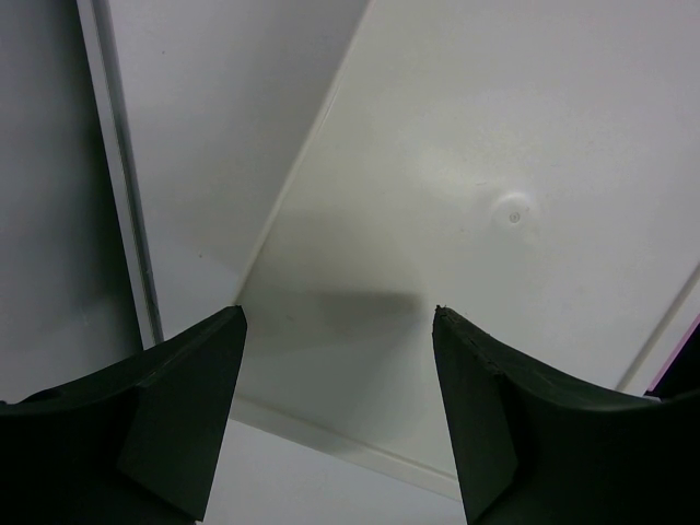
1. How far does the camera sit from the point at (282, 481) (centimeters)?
It's about 35.7 cm away.
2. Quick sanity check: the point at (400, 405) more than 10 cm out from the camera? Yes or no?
yes
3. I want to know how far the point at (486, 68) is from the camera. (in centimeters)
About 14.3 cm from the camera.
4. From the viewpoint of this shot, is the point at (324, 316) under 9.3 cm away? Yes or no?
no
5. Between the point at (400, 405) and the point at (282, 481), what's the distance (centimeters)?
approx 24.1 cm
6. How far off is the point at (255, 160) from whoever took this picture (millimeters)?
Maybe 291 mm.
